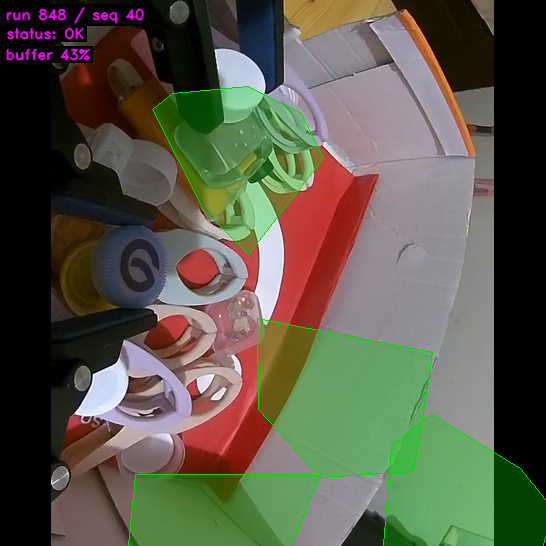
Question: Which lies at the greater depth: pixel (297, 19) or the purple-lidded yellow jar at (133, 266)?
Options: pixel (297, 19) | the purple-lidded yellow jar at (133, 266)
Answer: pixel (297, 19)

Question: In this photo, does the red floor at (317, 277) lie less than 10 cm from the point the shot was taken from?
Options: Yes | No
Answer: No

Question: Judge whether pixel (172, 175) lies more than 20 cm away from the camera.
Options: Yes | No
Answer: No

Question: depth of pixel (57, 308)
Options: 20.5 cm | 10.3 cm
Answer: 10.3 cm

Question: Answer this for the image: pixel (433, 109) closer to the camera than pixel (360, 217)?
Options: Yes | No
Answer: Yes

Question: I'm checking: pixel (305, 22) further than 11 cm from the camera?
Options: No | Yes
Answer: Yes

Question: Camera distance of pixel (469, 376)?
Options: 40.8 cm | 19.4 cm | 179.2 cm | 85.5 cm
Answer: 85.5 cm

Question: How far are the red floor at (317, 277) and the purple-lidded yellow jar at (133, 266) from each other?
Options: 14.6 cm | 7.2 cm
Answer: 14.6 cm

